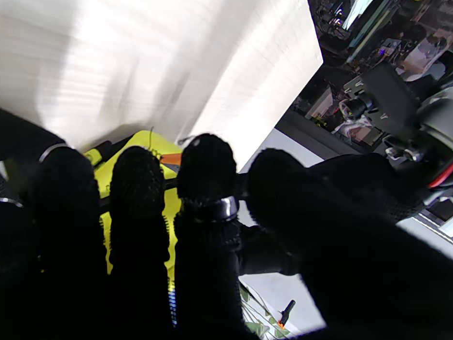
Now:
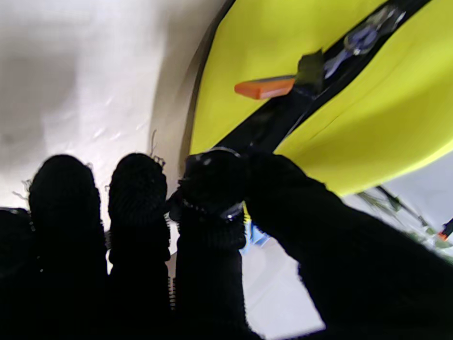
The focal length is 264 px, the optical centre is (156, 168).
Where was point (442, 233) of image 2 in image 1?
[280, 322]
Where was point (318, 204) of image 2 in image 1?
on the gripper
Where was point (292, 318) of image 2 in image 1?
out of view
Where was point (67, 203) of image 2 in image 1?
on the gripper
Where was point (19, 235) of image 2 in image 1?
on the gripper
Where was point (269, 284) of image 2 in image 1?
out of view
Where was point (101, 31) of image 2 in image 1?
out of view
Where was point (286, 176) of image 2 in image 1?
on the gripper
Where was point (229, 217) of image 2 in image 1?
on the gripper
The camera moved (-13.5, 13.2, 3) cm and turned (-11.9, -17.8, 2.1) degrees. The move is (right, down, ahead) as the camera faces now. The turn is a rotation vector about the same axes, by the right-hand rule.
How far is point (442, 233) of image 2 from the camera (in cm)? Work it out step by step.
In image 1: (280, 322)
Lens distortion: too large to triangulate
Depth by eye ≈ 74.2 cm
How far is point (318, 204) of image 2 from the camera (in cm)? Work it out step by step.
In image 1: it moves with the camera, so can't triangulate
Depth by eye ≈ 6.8 cm
